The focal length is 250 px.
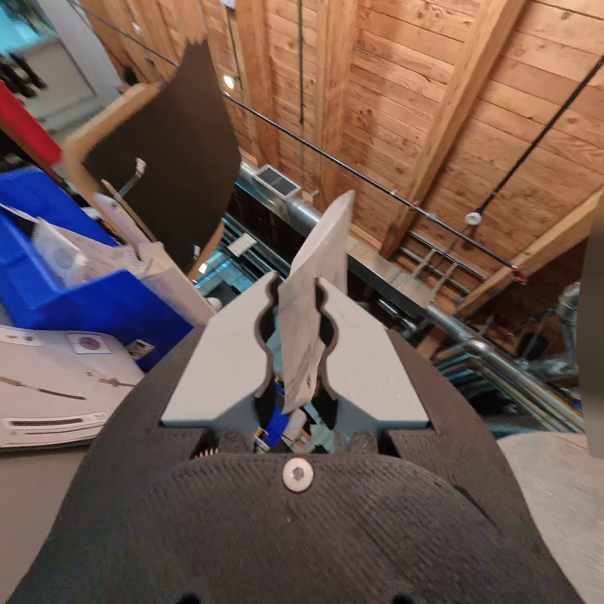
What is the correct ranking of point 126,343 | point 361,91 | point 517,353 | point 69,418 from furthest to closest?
point 517,353
point 361,91
point 126,343
point 69,418

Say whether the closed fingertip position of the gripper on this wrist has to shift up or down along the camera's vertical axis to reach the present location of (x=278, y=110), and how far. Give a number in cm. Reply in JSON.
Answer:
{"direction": "up", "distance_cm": 270.3}

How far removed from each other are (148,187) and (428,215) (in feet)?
8.036

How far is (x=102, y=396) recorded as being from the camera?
22.5 centimetres

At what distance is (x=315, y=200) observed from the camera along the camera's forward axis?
377.8 cm

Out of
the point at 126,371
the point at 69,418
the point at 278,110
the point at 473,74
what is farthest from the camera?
the point at 278,110

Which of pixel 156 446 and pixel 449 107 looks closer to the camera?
pixel 156 446

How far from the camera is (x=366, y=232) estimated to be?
4015 mm

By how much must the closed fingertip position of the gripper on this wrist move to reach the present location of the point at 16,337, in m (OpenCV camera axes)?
(-0.242, 0.044, 0.062)

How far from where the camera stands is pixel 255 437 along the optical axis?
0.511m

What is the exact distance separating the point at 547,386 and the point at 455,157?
226.1cm

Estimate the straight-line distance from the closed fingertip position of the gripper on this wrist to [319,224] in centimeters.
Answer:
4.1

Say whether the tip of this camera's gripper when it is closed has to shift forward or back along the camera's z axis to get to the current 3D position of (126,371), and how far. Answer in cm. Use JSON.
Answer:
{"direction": "forward", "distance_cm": 11.9}

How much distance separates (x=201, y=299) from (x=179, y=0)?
15.989 ft

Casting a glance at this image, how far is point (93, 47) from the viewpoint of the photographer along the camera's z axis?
15.906 ft

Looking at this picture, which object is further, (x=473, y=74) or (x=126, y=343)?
(x=473, y=74)

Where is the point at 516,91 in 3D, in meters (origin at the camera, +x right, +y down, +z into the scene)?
(1.547, -1.519, 1.828)

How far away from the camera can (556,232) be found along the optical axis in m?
1.980

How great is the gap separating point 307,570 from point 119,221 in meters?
0.501

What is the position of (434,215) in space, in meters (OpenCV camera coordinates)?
(1.222, -0.794, 2.330)

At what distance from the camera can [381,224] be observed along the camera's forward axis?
3.677m

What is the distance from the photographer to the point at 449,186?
2.611 metres

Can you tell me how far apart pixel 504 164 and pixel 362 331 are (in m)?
2.928

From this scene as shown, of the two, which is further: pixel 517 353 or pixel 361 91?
pixel 517 353

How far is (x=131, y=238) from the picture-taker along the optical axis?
0.438 metres

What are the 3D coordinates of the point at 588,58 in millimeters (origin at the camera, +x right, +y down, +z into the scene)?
(1726, -1467, 1527)
